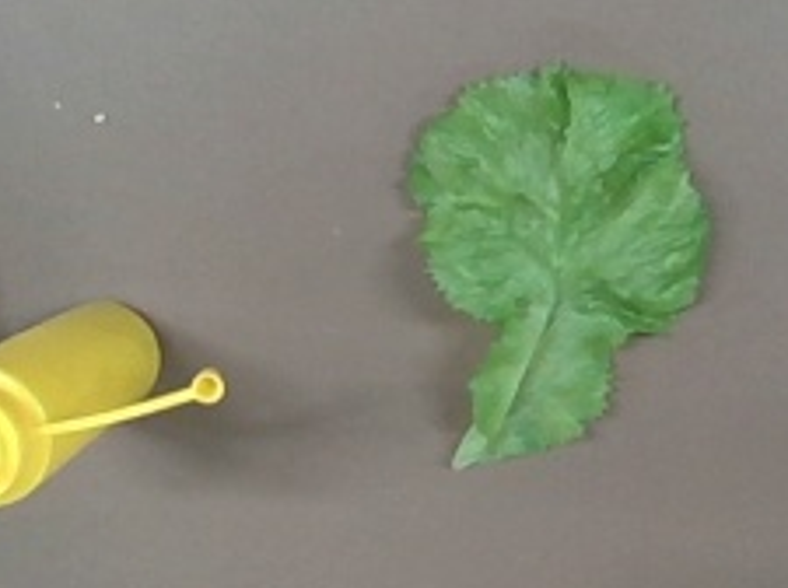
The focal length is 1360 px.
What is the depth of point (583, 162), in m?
0.535
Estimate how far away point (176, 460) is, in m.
0.579
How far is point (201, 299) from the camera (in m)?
0.566
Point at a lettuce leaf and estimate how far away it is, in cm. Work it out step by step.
Position in the image: (558, 239)
Opposite edges: (536, 70), (595, 419)
Size in pixels = √((595 - 536)² + (419 - 70)²) = 354 px
Physical size ≈ 14.3 cm
Distance from the camera = focal length · physical size / size in pixels = 1360 · 14.3 / 354 = 54.9 cm
